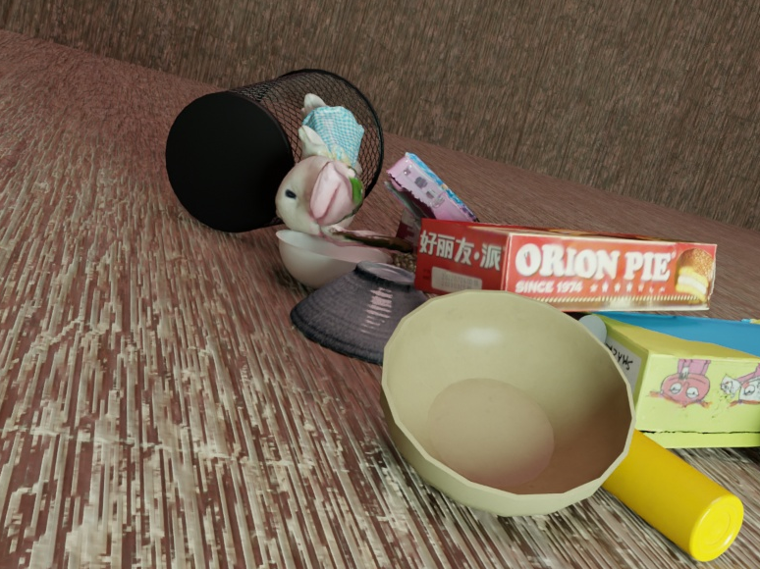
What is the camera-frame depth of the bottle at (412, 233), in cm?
94.7
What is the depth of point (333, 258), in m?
0.821
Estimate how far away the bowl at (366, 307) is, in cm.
74.1
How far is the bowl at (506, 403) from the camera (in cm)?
53.8
